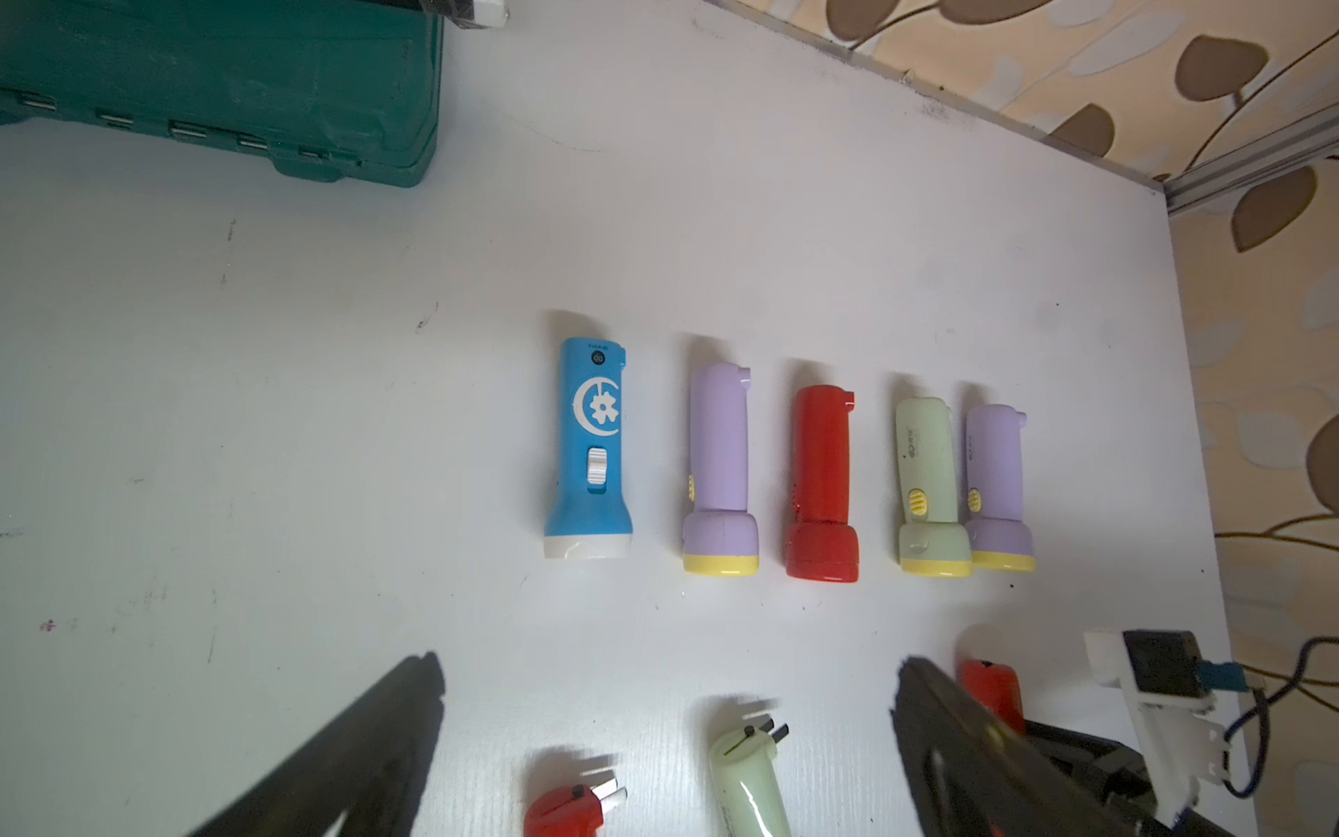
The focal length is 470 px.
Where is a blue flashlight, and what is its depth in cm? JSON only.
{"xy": [588, 530], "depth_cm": 23.6}
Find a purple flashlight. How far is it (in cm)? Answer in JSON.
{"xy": [718, 524], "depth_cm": 26.8}
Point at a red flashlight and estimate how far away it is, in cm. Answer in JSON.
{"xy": [820, 538], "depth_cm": 29.4}
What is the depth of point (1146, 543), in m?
0.463
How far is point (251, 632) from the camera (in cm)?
22.1
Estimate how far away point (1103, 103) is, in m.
0.492
